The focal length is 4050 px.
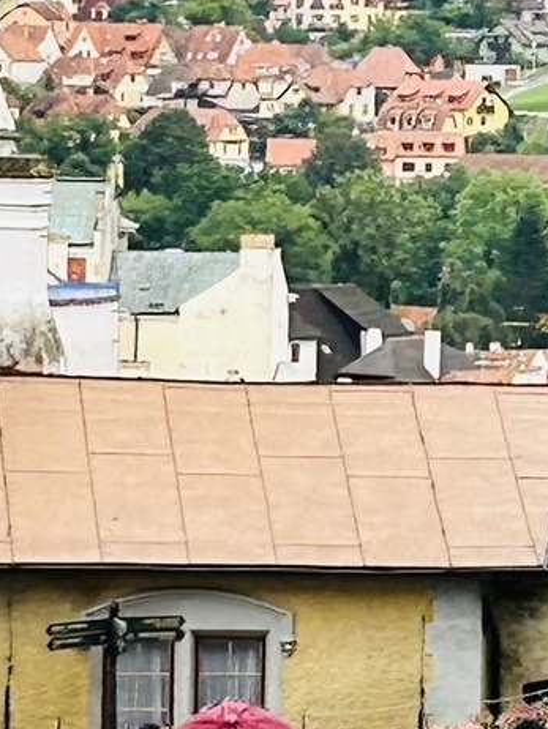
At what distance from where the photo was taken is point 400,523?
18449 mm

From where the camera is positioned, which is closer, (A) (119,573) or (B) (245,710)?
(B) (245,710)

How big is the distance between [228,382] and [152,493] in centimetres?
97

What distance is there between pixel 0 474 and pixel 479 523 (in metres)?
2.21

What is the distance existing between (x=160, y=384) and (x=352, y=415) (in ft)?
3.00

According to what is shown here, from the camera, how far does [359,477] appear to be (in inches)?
735

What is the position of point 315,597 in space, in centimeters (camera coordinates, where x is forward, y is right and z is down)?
(1819, 18, 104)

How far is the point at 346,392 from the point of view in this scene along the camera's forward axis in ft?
62.9

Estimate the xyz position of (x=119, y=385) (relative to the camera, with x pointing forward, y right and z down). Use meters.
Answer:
(18.96, -0.72, 0.10)

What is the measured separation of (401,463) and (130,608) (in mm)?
1623

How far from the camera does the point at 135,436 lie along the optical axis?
18.6m

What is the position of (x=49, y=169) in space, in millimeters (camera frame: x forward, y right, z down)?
(22276, -1235, -1074)

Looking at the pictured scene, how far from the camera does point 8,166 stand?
21.8 meters

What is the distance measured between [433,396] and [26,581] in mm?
2433

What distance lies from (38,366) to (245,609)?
398 cm

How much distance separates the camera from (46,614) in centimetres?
1799

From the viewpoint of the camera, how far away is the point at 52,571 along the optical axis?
1791 centimetres

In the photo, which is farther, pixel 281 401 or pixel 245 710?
pixel 281 401

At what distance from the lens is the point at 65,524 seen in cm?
1809

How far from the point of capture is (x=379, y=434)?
62.2 ft
